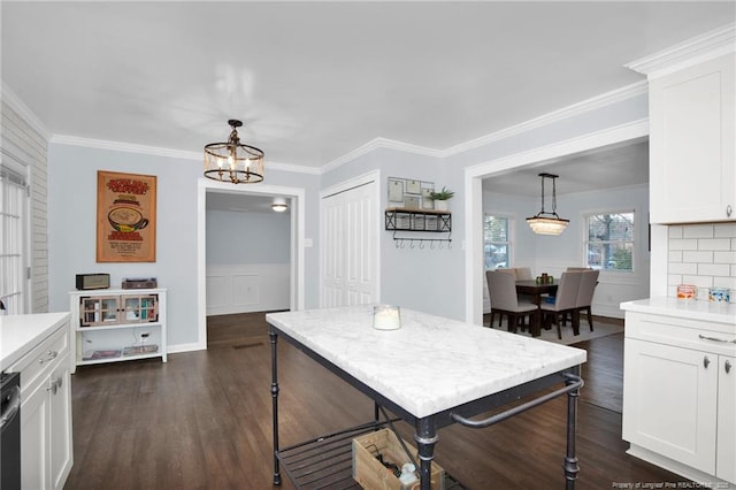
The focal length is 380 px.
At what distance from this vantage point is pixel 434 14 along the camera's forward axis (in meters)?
1.89

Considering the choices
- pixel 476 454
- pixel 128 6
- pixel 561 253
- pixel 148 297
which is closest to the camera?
pixel 128 6

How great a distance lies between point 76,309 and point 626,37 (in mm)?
4906

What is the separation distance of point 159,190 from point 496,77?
3.72m

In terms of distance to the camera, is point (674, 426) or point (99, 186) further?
point (99, 186)

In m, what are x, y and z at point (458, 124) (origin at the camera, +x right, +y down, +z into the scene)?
(0.83, -1.11, 3.50)

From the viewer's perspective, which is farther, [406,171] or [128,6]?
[406,171]

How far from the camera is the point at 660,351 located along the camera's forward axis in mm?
2076

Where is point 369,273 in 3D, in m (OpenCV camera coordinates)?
(0.02, 0.31, 4.13)

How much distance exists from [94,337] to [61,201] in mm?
1463

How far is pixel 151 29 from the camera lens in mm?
2008

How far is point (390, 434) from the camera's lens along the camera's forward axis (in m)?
1.96

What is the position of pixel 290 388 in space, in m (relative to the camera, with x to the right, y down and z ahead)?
(-0.68, 1.25, 3.31)

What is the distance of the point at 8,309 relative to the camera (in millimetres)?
3010

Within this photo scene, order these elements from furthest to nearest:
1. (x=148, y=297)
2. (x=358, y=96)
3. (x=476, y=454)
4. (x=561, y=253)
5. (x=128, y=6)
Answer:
1. (x=561, y=253)
2. (x=148, y=297)
3. (x=358, y=96)
4. (x=476, y=454)
5. (x=128, y=6)

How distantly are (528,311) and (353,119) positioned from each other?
11.9ft

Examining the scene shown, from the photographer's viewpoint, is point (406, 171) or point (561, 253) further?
point (561, 253)

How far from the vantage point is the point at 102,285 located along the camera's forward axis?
3.88m

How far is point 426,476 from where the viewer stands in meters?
0.99

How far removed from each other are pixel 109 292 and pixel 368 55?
11.2 ft

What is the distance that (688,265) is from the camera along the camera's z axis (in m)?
2.36

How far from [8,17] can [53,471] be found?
2.19 meters

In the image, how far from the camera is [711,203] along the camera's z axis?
81.4 inches
